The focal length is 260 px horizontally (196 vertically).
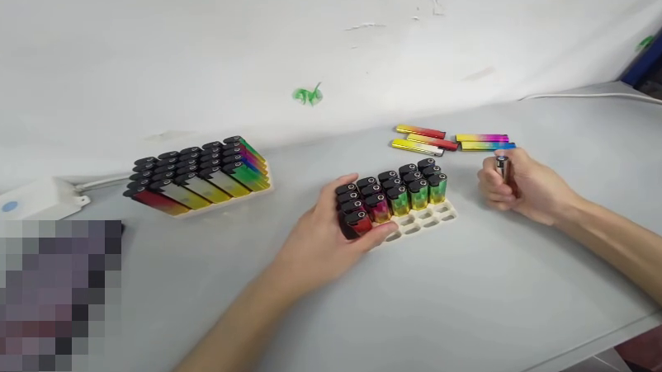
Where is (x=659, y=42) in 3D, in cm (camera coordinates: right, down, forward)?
(57.2, -32.5, 27.5)

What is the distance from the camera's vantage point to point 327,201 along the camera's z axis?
0.278 m

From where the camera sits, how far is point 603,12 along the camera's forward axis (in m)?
0.239

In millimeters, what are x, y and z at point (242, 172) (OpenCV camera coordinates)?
(-95, -23, 341)

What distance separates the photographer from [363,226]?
0.267 metres

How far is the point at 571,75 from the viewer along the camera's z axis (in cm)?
35.3

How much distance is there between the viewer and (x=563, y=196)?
0.208m

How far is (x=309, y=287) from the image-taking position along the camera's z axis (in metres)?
0.270

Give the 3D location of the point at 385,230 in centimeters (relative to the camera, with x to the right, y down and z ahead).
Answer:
(5.6, 5.9, 27.7)

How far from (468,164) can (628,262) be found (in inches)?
8.48

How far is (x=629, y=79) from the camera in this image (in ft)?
1.188

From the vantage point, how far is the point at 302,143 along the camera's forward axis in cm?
43.5

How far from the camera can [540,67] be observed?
0.334 metres
